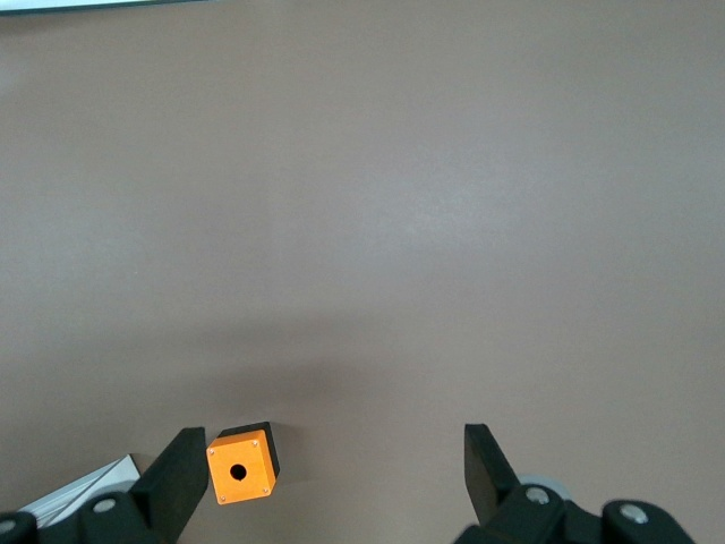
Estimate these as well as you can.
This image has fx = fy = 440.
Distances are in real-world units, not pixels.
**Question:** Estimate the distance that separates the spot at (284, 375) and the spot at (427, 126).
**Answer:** Close to 41 cm.

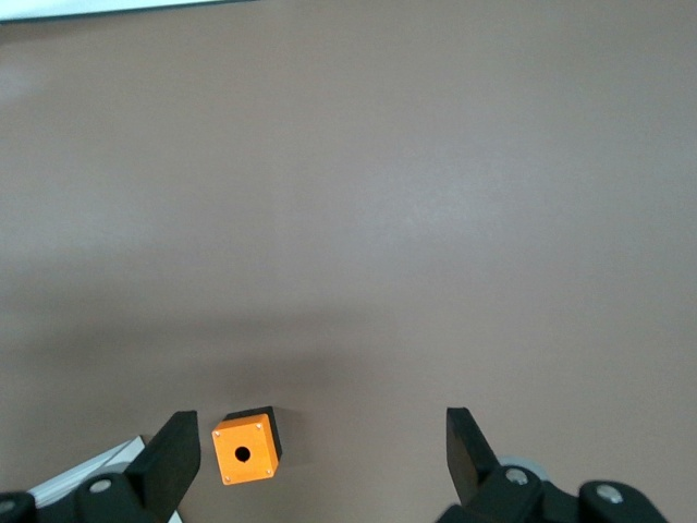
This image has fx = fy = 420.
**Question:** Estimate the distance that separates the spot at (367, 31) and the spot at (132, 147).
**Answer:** Close to 39 cm.

